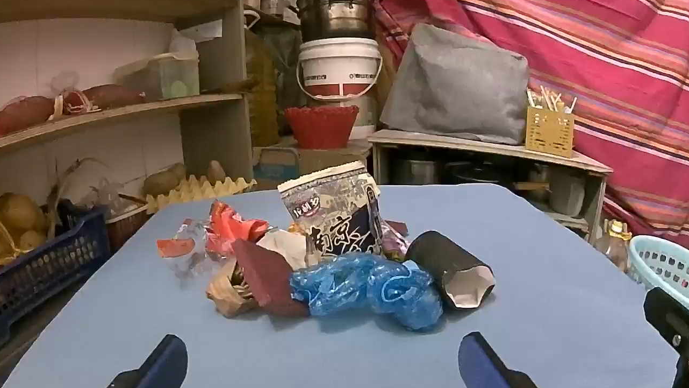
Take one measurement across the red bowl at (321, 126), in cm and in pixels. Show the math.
Real size ≈ 18.5 cm
Edge pixels: (291, 129), (353, 126)
Size in pixels = sqrt((353 - 291)^2 + (129 - 126)^2) = 62 px
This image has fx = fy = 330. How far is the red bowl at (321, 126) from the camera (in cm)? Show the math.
Distance = focal length * real size / size in pixels = 330 * 18.5 / 62 = 98.5 cm
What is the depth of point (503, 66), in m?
0.781
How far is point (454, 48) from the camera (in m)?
0.844
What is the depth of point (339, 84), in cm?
104.6
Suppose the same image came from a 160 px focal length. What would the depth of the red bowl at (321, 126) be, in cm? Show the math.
Distance = focal length * real size / size in pixels = 160 * 18.5 / 62 = 47.7 cm
